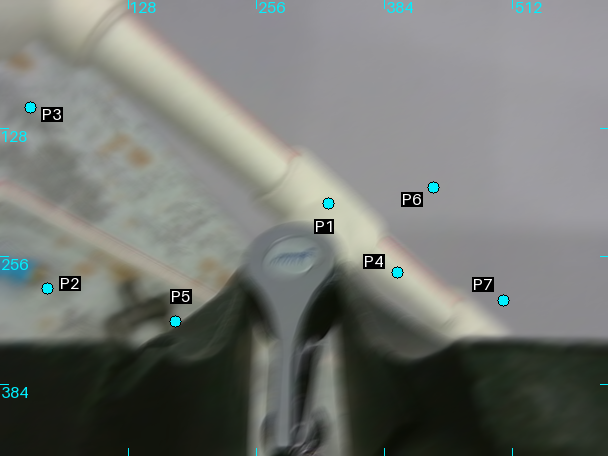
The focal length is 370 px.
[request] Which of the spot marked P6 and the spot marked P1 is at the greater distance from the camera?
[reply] The spot marked P6
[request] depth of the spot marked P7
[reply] 0.640 metres
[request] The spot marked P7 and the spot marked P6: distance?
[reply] 0.242 metres
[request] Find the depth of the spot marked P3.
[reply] 0.533 metres
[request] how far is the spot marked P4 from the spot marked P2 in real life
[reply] 0.421 metres
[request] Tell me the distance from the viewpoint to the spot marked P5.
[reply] 0.532 metres
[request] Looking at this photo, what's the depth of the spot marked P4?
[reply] 0.204 metres
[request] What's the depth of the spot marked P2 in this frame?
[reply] 0.431 metres
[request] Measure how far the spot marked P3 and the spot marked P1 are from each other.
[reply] 0.567 metres
